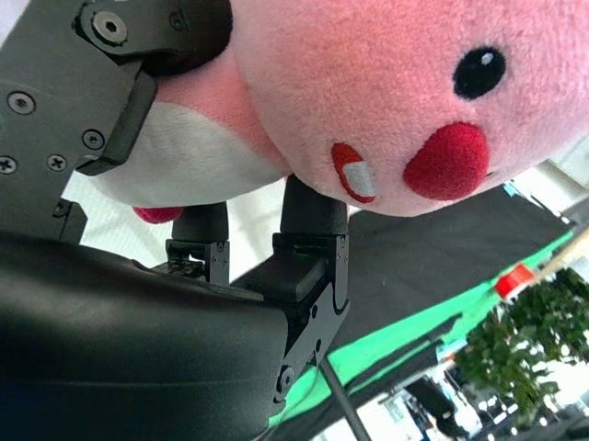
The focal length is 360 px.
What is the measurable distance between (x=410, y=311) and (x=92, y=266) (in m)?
0.764

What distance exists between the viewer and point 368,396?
105.5 cm

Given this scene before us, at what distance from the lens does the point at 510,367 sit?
2661mm

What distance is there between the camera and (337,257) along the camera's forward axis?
0.415ft

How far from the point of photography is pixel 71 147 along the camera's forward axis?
0.063 metres

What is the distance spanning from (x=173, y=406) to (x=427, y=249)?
0.822m

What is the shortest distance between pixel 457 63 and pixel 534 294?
10.495ft

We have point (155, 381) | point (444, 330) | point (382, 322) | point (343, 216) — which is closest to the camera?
point (155, 381)

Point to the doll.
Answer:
[368,92]

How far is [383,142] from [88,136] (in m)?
0.056

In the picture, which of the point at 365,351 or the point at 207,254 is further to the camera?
the point at 365,351

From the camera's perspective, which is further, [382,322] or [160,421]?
[382,322]

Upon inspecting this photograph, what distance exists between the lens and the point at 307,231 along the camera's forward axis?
12.9 centimetres

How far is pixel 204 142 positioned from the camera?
85 mm

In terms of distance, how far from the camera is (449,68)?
6.5cm

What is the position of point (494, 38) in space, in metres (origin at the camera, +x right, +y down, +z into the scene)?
(0.033, -0.031, 0.060)

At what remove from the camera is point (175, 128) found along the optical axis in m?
0.083

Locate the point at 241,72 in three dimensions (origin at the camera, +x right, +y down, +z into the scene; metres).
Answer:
(-0.012, -0.034, 0.080)
